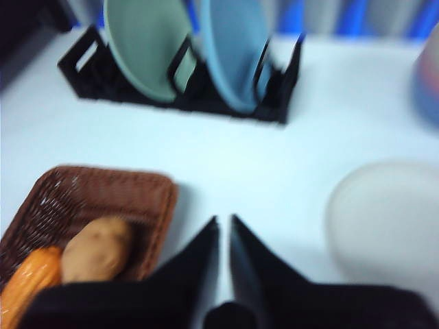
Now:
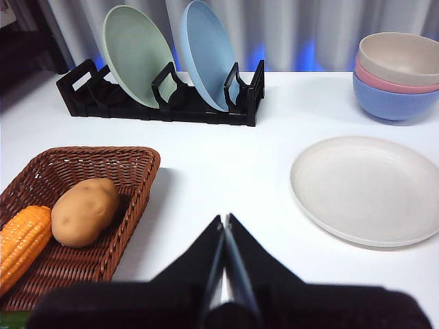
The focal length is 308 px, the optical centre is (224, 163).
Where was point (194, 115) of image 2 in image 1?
[215, 107]
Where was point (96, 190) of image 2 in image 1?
[107, 238]
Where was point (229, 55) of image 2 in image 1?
[259, 30]
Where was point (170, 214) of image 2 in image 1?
hidden
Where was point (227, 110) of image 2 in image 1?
[254, 105]
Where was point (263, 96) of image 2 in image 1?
[297, 82]
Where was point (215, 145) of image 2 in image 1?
[239, 151]
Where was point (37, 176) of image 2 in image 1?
[44, 201]
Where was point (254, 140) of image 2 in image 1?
[285, 145]
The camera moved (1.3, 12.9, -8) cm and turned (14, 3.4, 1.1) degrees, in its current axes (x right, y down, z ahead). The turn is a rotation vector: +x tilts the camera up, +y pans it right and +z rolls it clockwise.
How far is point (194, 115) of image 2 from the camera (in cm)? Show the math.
Same point in image 1: (215, 107)
Lens distortion: small
Corrected for the turn = (215, 107) rotated by (-14, -3.4, -1.1) degrees = (196, 183)
Parallax in y = 183 − 115 = 68 px
Pixels from centre = 183 − 163 = 20 px
Depth = (focal length × move down − pixels from centre × move ahead) ÷ parallax = (308 × 12.9 − 20 × (-8)) ÷ 68 = (3973.2 − (-160)) ÷ 68 = 4133.2 ÷ 68 = 60.8 cm
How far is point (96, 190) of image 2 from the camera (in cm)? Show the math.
Same point in image 1: (107, 238)
Lens distortion: small
Corrected for the turn = (107, 238) rotated by (-14, -3.4, -1.1) degrees = (75, 331)
Parallax in y = 331 − 190 = 141 px
Pixels from centre = 331 − 163 = 168 px
Depth = (focal length × move down − pixels from centre × move ahead) ÷ parallax = (308 × 12.9 − 168 × (-8)) ÷ 141 = (3973.2 − (-1344)) ÷ 141 = 5317.2 ÷ 141 = 37.7 cm
